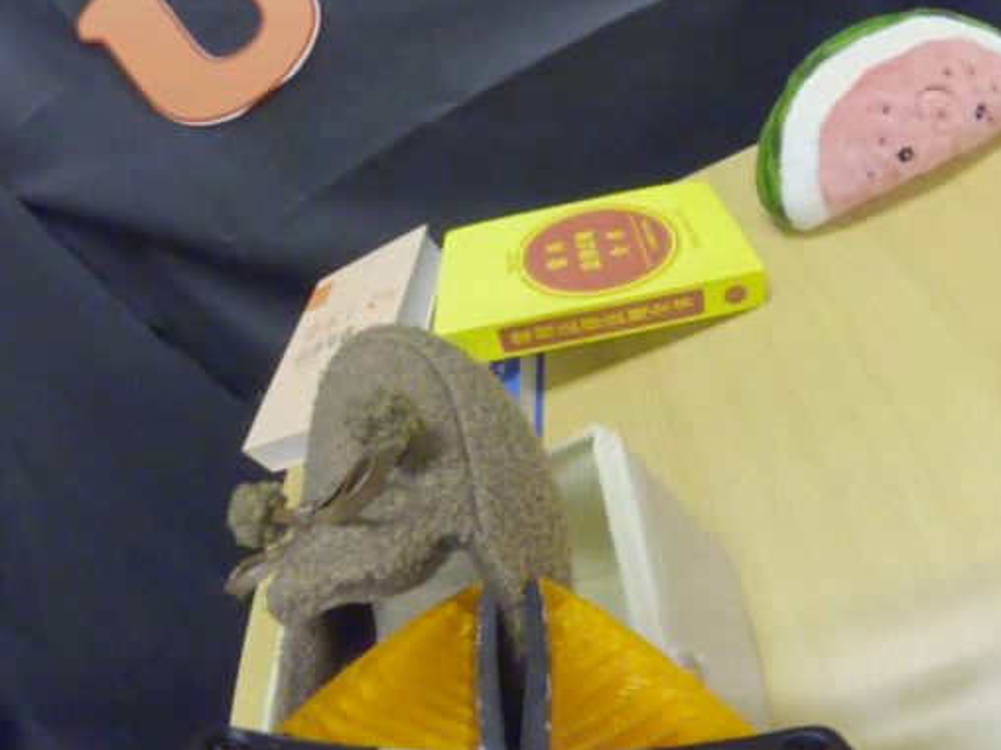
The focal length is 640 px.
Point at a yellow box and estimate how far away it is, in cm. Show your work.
Position in the image: (629, 262)
Endpoints: (438, 300), (747, 240)
Size in pixels = √((747 - 438)² + (300 - 240)²) = 315 px
Real size ≈ 25.8 cm
Distance from the camera = focal length × real size / size in pixels = 640 × 25.8 / 315 = 52.4 cm
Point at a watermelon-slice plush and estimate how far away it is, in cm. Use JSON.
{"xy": [901, 95], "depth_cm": 43.7}
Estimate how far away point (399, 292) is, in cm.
56.9
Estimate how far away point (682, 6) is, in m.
0.662
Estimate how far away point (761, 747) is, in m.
0.065
